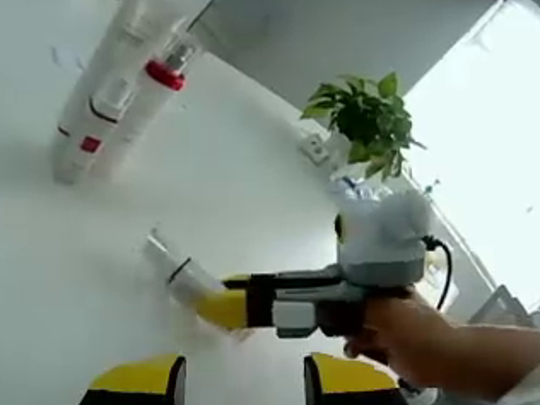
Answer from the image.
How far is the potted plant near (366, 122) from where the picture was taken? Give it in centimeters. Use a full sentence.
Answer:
The potted plant near (366, 122) lies at roughly 104.1 cm from the camera.
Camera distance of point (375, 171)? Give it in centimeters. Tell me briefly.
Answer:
Point (375, 171) sits 107.7 cm from the camera.
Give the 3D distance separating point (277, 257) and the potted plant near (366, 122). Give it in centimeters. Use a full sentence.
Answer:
The distance separating point (277, 257) and the potted plant near (366, 122) is roughly 68.7 cm.
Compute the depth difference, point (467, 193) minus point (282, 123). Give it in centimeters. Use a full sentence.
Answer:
The depth of point (467, 193) minus the depth of point (282, 123) comes out to 91.7 cm.
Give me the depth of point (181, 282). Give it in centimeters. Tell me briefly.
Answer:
The photo places point (181, 282) at a depth of 28.2 cm.
